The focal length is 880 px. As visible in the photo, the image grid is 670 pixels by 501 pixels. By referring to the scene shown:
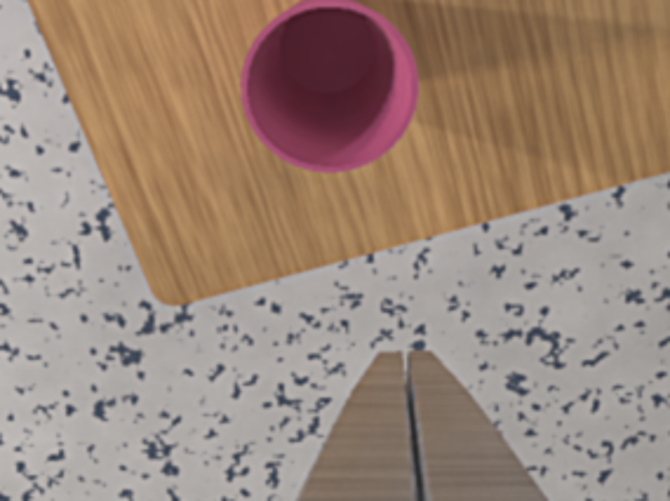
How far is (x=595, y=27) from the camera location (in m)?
0.482

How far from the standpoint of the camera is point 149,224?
1.736ft

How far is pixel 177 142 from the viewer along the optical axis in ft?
1.662

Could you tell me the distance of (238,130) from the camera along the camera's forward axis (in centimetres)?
50.4

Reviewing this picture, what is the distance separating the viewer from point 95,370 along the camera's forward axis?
22.60 inches

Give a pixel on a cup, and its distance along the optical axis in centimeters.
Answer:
(330,85), 48.9 centimeters

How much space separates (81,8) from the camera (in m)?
0.471
